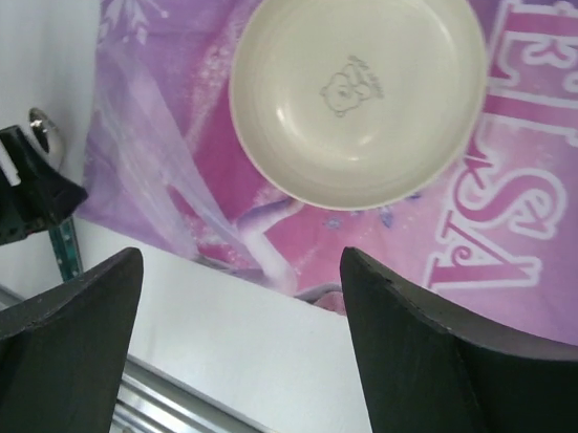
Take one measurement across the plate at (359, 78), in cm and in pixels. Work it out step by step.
Real size ≈ 19.8 cm
Edge pixels: (231, 80), (486, 80)
Size in the image = 486 − 231 = 255 px
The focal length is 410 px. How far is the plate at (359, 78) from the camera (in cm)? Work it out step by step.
Depth = focal length × real size / size in the image = 410 × 19.8 / 255 = 31.8 cm
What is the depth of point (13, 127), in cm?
36.6
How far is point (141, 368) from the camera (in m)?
0.493
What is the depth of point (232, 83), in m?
0.360
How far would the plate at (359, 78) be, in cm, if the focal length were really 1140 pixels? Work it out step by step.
Depth = focal length × real size / size in the image = 1140 × 19.8 / 255 = 88.5 cm
